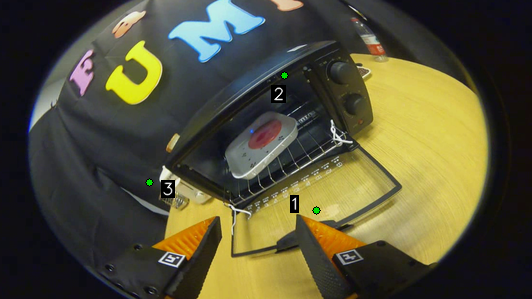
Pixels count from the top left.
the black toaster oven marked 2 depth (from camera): 15.6 centimeters
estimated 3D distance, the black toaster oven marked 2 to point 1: 20.1 centimeters
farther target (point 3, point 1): point 3
